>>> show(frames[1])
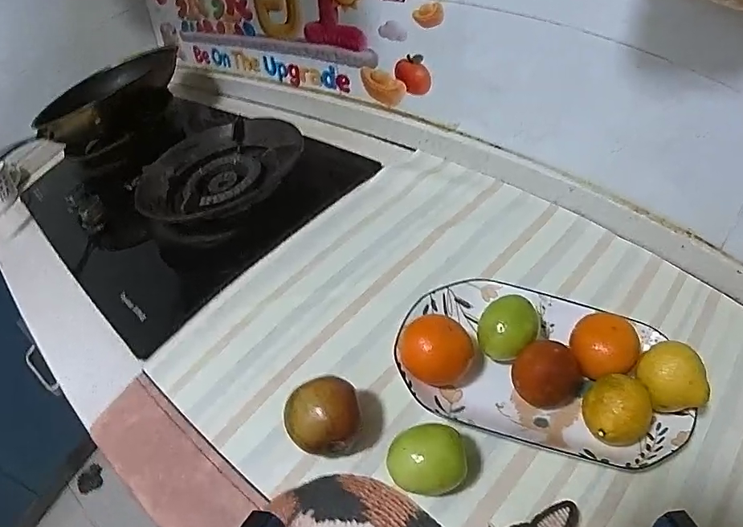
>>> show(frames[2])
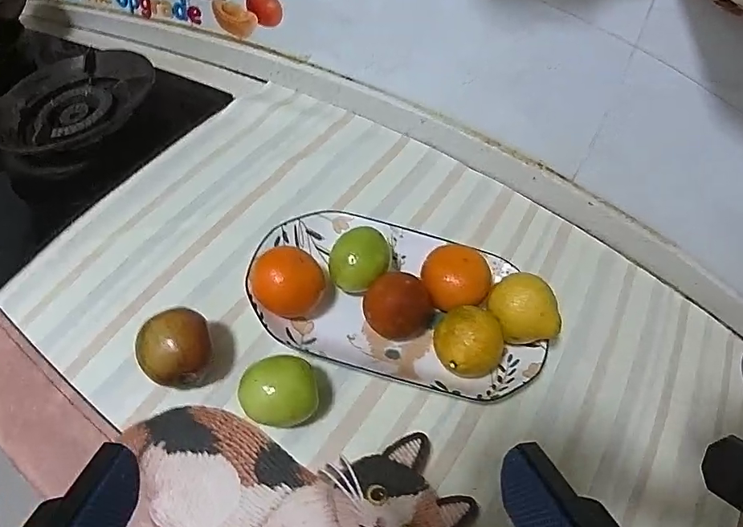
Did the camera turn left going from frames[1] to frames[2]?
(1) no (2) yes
1

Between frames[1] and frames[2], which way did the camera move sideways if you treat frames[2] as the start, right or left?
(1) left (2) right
1

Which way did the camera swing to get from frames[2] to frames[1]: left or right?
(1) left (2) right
1

